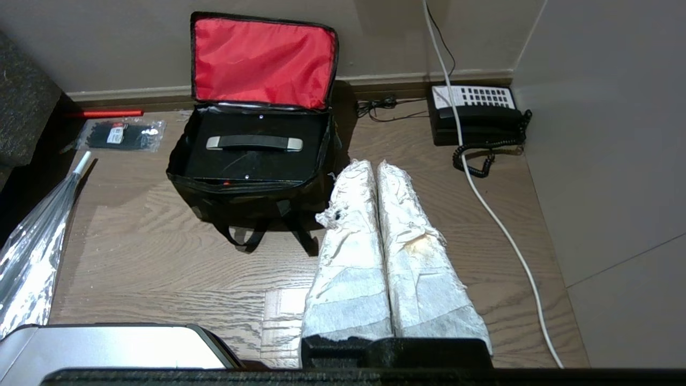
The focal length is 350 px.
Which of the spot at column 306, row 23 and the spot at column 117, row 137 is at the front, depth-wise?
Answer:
the spot at column 306, row 23
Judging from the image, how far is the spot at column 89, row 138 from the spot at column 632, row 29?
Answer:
119.6 centimeters
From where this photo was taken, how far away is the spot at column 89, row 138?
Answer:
92.8 centimeters
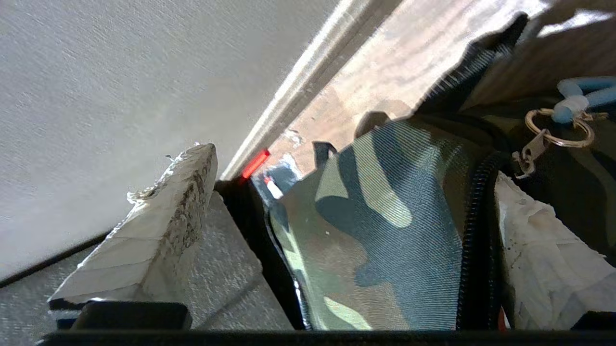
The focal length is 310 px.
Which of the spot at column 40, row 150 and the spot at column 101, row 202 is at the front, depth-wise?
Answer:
the spot at column 40, row 150
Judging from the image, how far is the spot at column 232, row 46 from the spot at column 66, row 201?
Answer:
30.2 centimeters
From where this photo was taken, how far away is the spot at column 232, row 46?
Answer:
27.0 centimeters
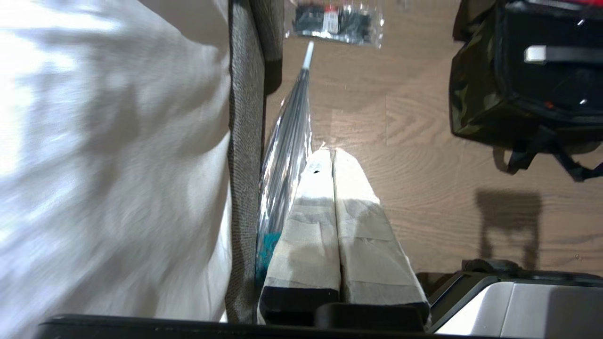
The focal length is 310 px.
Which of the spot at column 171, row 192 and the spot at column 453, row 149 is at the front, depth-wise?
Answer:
the spot at column 171, row 192
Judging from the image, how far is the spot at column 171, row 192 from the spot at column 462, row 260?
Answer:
61.7 centimeters
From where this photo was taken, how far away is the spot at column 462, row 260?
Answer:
62.1 centimeters
